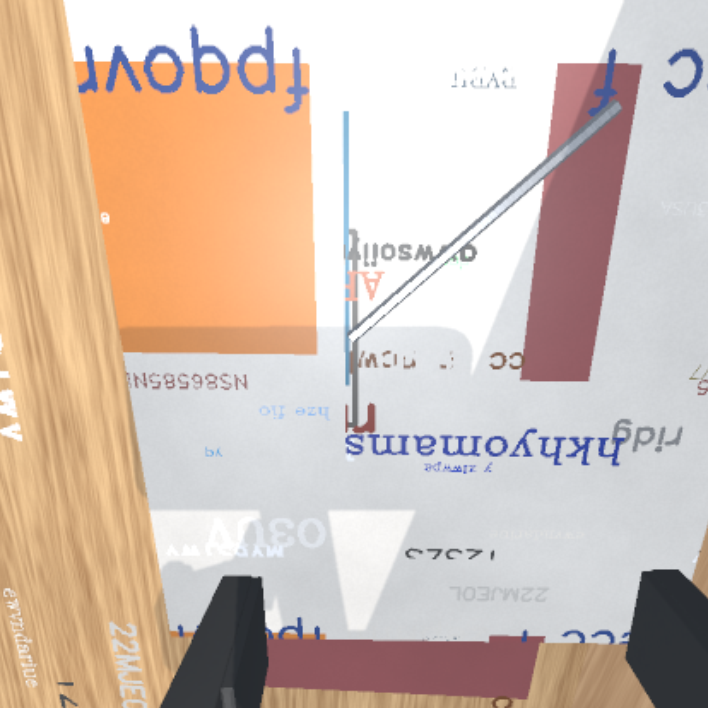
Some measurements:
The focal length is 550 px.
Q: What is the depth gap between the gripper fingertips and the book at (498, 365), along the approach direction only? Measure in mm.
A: 58 millimeters
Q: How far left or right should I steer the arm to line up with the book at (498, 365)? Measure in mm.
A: 20 millimeters right
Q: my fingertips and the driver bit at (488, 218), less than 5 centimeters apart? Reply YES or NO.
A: NO
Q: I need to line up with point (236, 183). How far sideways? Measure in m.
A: 0.043 meters left
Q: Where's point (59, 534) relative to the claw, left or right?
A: Left
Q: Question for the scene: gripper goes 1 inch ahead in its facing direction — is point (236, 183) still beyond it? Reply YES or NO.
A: YES
